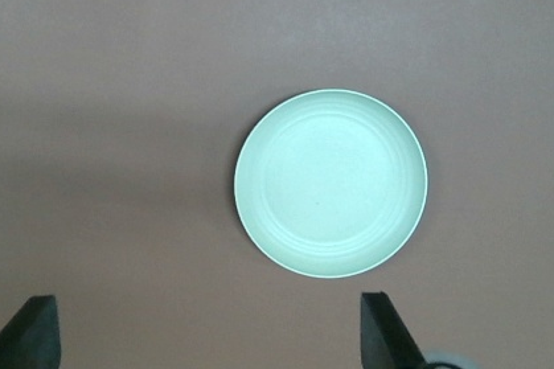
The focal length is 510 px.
- the green plate near 329,171 est. width: 224 millimetres.
- the green plate near 329,171 camera range: 610 millimetres.
